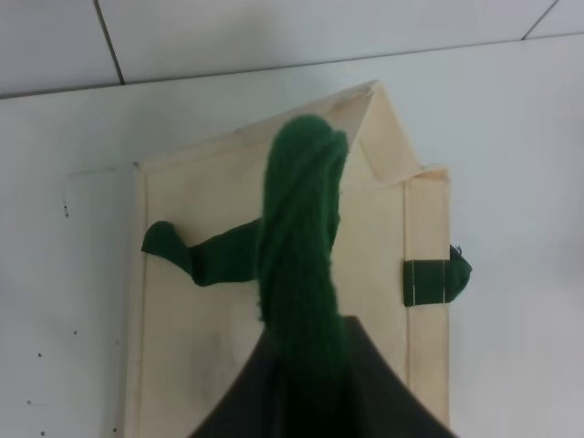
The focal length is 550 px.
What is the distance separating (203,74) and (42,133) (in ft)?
0.506

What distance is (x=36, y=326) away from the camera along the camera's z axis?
459 millimetres

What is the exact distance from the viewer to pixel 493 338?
0.490m

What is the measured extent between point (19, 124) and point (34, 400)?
23.8 centimetres

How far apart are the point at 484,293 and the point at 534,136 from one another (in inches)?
6.54

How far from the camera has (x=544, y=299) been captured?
50.4 centimetres

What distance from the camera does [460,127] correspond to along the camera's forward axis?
540 mm

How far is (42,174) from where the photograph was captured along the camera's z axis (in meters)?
0.491

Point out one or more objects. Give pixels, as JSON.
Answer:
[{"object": "strap", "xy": [301, 236]}, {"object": "bag", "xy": [210, 310]}]

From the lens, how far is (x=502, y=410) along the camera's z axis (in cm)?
47.5

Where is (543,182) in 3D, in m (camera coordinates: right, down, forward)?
(0.240, -0.032, 0.533)

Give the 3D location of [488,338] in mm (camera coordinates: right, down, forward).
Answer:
(173, 108, 490)

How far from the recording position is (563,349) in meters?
0.495

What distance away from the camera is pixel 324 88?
537mm

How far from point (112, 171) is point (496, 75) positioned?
0.383 m
